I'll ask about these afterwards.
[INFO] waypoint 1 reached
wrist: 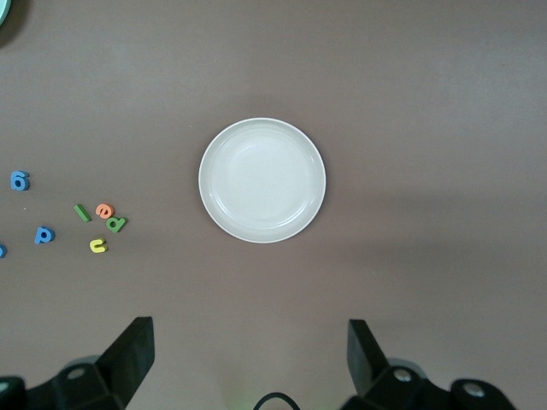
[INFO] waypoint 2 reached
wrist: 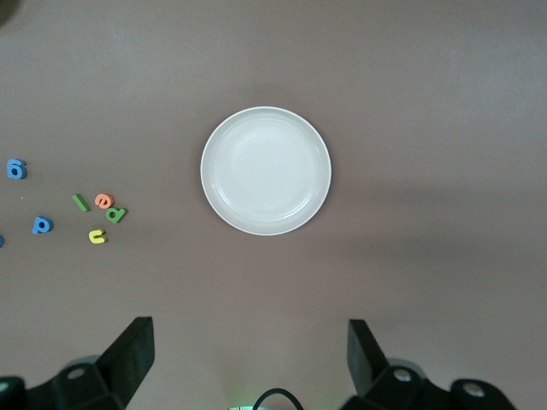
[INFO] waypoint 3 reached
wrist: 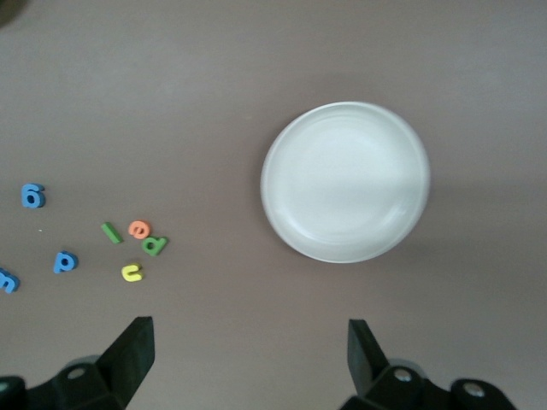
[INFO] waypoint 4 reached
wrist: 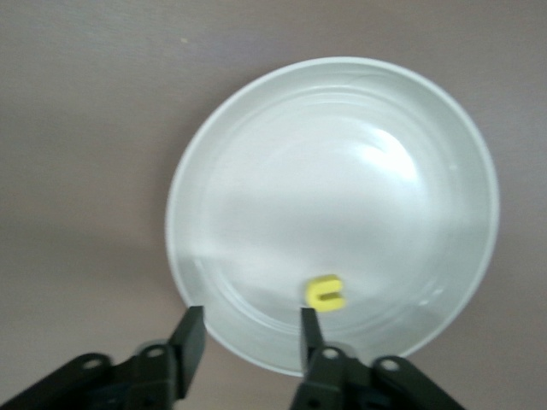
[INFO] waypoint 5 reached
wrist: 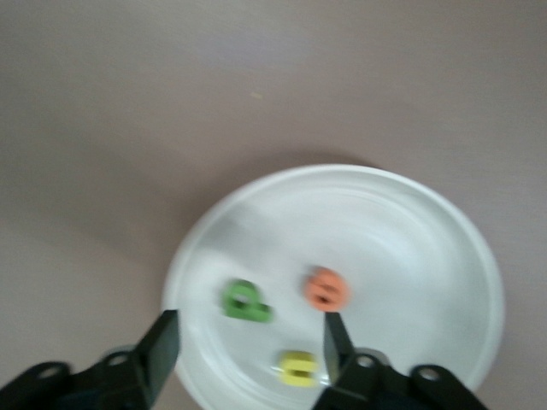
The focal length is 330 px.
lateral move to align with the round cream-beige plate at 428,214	10.0 centimeters right
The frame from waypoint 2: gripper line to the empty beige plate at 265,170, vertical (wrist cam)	7.4 centimeters up
